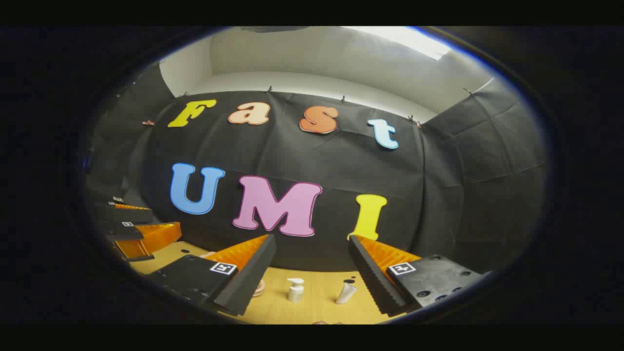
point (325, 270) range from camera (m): 0.64
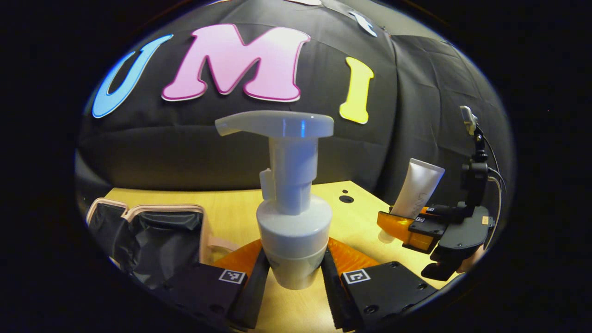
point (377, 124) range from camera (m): 0.58
